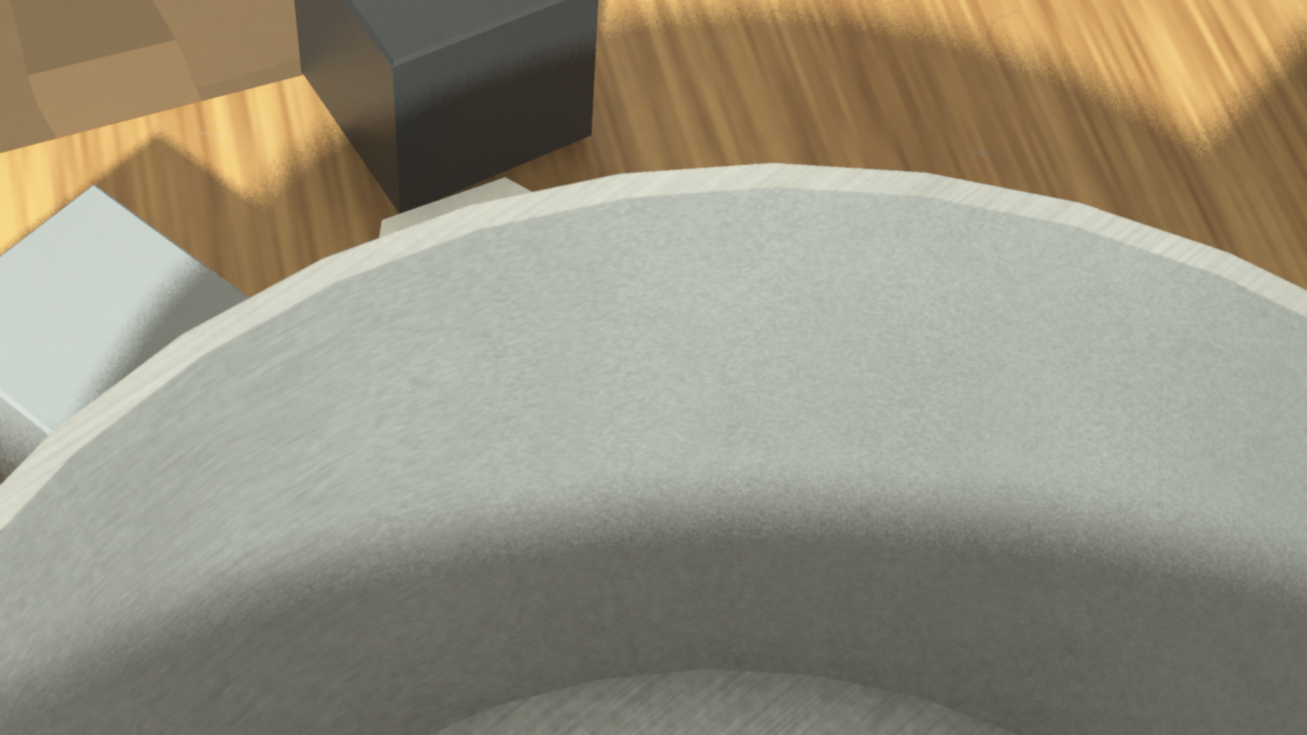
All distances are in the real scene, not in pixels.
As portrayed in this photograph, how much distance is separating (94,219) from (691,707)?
0.10 metres

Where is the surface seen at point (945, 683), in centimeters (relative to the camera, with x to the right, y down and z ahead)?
(3.6, 3.9, 28.7)

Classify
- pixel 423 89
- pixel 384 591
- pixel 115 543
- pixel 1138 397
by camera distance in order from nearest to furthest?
pixel 115 543 < pixel 1138 397 < pixel 384 591 < pixel 423 89

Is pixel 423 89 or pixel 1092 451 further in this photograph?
pixel 423 89

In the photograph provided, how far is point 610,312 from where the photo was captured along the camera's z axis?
23.2 cm

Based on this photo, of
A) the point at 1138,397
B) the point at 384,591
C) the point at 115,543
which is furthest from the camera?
the point at 384,591

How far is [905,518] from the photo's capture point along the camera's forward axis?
262mm

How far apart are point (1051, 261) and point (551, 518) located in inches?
2.61

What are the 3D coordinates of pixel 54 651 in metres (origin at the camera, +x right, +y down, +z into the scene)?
(-0.055, 0.026, 0.212)

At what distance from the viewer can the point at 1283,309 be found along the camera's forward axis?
0.22 metres

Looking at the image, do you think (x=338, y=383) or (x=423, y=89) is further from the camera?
(x=423, y=89)

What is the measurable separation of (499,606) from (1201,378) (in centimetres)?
8.7

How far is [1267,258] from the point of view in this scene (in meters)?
0.34

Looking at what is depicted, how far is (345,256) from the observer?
8.37 inches

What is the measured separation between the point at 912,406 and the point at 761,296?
0.078 ft

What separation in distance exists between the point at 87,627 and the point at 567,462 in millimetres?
58

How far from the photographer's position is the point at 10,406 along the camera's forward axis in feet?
0.92

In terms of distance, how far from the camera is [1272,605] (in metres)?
0.24

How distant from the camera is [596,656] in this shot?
286 millimetres

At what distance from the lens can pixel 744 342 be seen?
23.9cm

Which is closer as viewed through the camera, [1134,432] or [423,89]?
[1134,432]

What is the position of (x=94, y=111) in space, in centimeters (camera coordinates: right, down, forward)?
(-8.4, -3.8, 34.6)

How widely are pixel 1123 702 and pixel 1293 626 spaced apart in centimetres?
3.3
